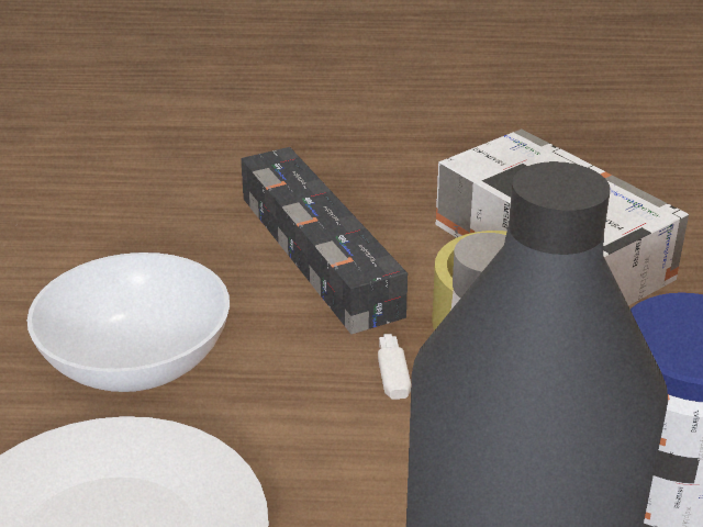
Q: Based on this photo, what's the distance between the bowl located at (129, 320) and the plug located at (393, 368)? Give it in cm. Format: JSON
A: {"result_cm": 19.5}
Q: From where this photo was taken, how far away is the spot at (76, 300)? Give it in cm. Format: JSON
A: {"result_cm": 79.1}
Q: What's the z-distance of the spot at (3, 266) from the camera? Give it in cm. Format: JSON
A: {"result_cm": 87.1}
